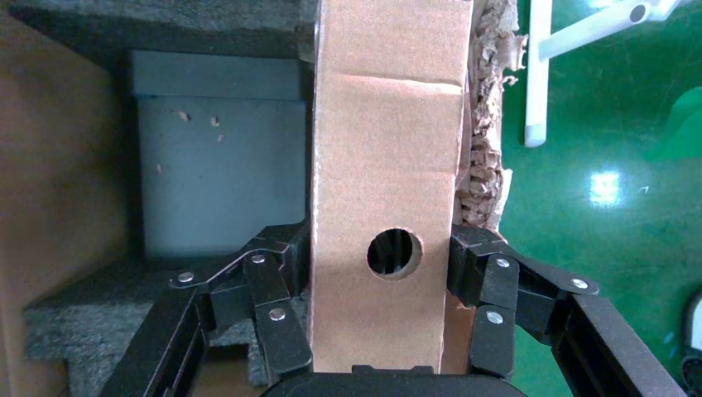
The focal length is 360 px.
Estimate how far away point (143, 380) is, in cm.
7.1
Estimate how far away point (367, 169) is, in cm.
12.7
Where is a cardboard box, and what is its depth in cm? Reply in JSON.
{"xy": [393, 41], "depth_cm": 12.2}
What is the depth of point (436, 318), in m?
0.136
